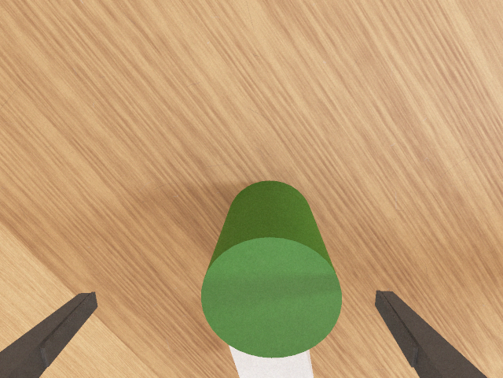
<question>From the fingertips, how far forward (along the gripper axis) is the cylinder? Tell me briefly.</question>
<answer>1.2 centimeters more.</answer>
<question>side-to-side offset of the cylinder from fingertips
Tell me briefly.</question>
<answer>Something like 1.4 centimeters to the right.</answer>
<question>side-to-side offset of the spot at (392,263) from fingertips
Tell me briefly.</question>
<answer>Best guess: 9.9 centimeters to the right.</answer>
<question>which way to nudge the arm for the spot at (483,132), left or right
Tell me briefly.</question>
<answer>Easy: right.</answer>
